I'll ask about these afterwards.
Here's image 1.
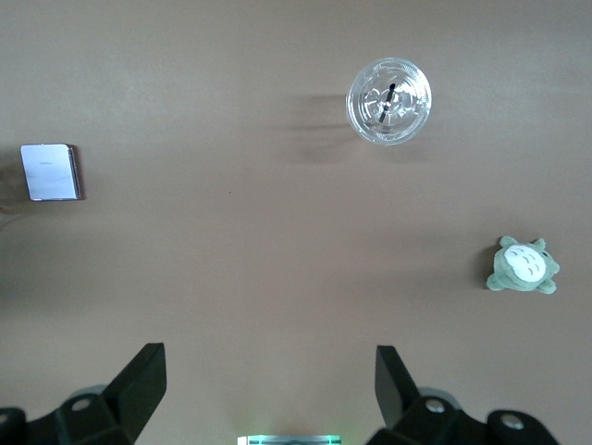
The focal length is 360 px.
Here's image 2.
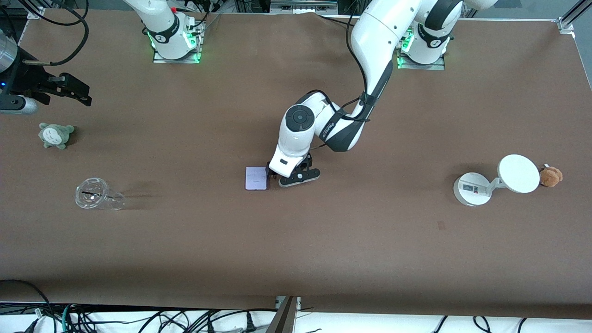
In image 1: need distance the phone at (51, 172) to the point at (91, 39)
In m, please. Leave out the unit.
0.208
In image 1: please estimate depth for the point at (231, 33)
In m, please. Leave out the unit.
0.527
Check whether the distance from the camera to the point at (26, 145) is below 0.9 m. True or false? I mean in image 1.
True
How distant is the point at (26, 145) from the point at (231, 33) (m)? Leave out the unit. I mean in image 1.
0.353
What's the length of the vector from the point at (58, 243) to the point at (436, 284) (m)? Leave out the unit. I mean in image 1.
0.638
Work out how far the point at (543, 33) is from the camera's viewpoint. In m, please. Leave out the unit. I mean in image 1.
0.534
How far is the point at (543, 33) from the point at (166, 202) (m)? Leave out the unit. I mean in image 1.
0.635
